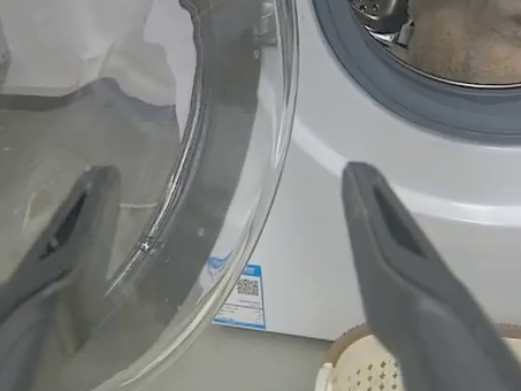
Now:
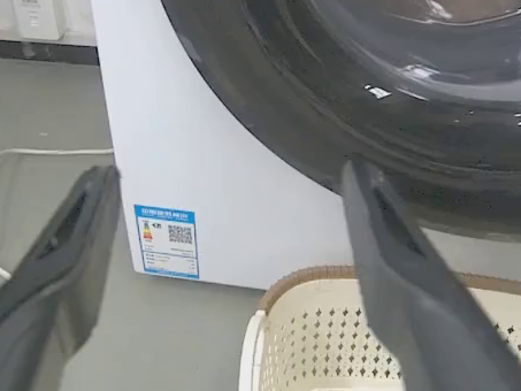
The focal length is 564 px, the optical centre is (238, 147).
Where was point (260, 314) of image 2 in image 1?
[328, 366]
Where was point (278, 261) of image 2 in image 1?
[344, 315]
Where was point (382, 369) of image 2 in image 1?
out of view
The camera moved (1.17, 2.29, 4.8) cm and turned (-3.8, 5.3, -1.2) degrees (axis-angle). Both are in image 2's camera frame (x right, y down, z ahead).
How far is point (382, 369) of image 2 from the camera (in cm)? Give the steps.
In image 1: out of view, so can't triangulate
Depth ≈ 58.7 cm
